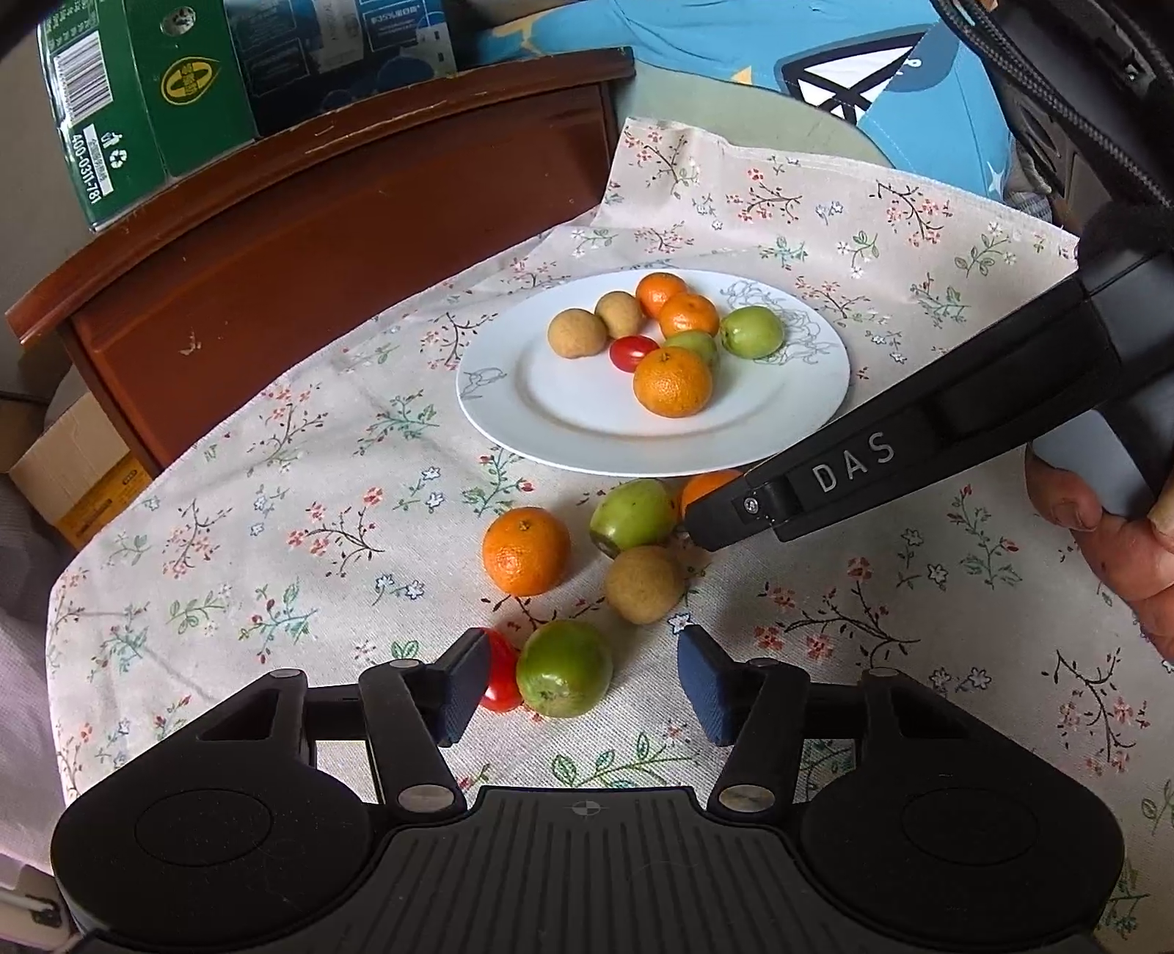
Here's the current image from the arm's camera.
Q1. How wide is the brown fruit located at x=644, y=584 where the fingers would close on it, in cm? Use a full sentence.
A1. To fit around the brown fruit located at x=644, y=584, the fingers should spread 2.6 cm.

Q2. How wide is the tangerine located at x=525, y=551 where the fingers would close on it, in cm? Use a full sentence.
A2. To fit around the tangerine located at x=525, y=551, the fingers should spread 3.2 cm.

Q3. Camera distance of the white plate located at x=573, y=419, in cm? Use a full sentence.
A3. The estimated depth of the white plate located at x=573, y=419 from the camera is 25.4 cm.

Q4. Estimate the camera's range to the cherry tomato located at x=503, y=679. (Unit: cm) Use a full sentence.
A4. From the viewpoint of this photo, the cherry tomato located at x=503, y=679 is 16.6 cm away.

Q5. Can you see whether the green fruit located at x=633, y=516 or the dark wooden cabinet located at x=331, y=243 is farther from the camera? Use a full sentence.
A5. Of the green fruit located at x=633, y=516 and the dark wooden cabinet located at x=331, y=243, the camera is farther from the dark wooden cabinet.

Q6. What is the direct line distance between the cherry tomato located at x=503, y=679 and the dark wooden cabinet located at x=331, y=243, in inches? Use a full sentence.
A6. The vector from the cherry tomato located at x=503, y=679 to the dark wooden cabinet located at x=331, y=243 has a length of 11.8 in.

